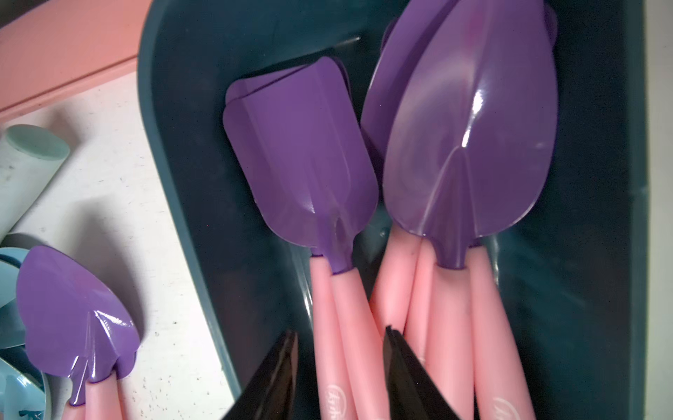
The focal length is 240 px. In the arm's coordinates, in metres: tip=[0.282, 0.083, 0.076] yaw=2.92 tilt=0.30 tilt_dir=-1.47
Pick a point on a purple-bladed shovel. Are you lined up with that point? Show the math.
Purple-bladed shovel: pixel (470, 146)
Where the gripper would land: (344, 305)
Error right in the image ≈ 0.052 m
Error up in the image ≈ 0.073 m
Image right, in the arm's axes = (cos(yaw), sin(yaw)) = (cos(2.92), sin(2.92)) = (-0.976, 0.220)
Image up, in the arm's axes = (-sin(yaw), cos(yaw)) = (-0.220, -0.976)
Move = error right × image right + error up × image up = 0.052 × (-0.976, 0.220) + 0.073 × (-0.220, -0.976) = (-0.067, -0.060) m
New position = tip + move = (0.282, 0.083) + (-0.067, -0.060) = (0.215, 0.023) m
Distance to move = √((-0.067)² + (-0.060)²) = 0.090 m
Lined up (within 0.02 m)? 0.090 ≥ 0.02, so no
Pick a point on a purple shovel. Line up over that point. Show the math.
Purple shovel: pixel (82, 340)
Where the gripper would land: (344, 305)
Error right in the image ≈ -0.198 m
Error up in the image ≈ -0.057 m
Image right, in the arm's axes = (cos(yaw), sin(yaw)) = (cos(2.92), sin(2.92)) = (-0.976, 0.220)
Image up, in the arm's axes = (-sin(yaw), cos(yaw)) = (-0.220, -0.976)
Move = error right × image right + error up × image up = -0.198 × (-0.976, 0.220) + (-0.057) × (-0.220, -0.976) = (0.206, 0.012) m
New position = tip + move = (0.282, 0.083) + (0.206, 0.012) = (0.488, 0.095) m
Distance to move = √(0.206² + 0.012²) = 0.206 m
Lined up before the move (within 0.02 m)? 0.206 ≥ 0.02, so no
